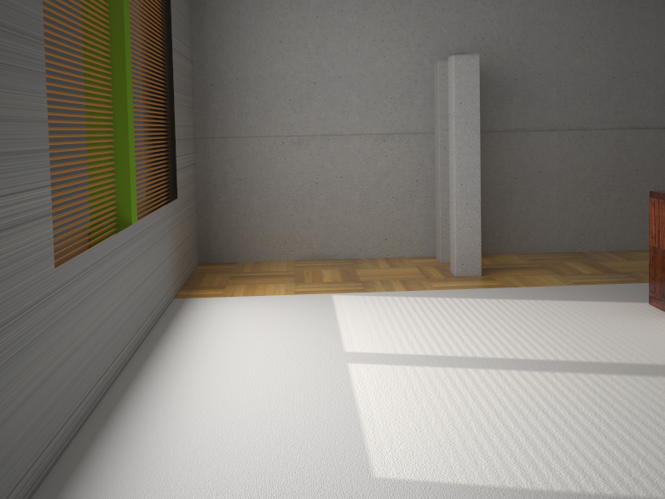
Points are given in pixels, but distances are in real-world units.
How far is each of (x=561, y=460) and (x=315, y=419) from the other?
943mm

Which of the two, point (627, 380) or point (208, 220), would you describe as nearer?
point (627, 380)

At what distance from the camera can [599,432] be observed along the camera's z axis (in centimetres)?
286

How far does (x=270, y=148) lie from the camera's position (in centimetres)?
648

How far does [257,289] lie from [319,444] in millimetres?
2753

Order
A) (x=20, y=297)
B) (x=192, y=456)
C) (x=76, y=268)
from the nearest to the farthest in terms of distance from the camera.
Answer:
1. (x=20, y=297)
2. (x=192, y=456)
3. (x=76, y=268)

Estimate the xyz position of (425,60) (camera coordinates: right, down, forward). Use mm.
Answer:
(805, -1636, 6430)

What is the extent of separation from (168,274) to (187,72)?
1891 millimetres

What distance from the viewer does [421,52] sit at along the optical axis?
642 centimetres

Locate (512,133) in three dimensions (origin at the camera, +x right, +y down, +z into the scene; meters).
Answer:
(1.59, -1.02, 6.57)

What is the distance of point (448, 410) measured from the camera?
10.2ft

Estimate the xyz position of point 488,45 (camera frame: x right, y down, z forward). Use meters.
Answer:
(1.36, -1.77, 6.43)

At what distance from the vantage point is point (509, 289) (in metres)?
5.29

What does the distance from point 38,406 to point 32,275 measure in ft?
1.42

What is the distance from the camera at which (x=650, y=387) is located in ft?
10.8

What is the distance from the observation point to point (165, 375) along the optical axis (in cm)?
362

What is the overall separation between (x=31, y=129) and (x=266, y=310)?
102 inches

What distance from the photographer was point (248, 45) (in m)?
6.33

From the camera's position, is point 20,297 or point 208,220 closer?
point 20,297

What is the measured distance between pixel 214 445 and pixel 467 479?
92cm

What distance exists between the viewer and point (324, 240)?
21.8 feet

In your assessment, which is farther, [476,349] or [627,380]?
[476,349]

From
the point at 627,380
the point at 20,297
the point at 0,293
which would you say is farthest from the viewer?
the point at 627,380
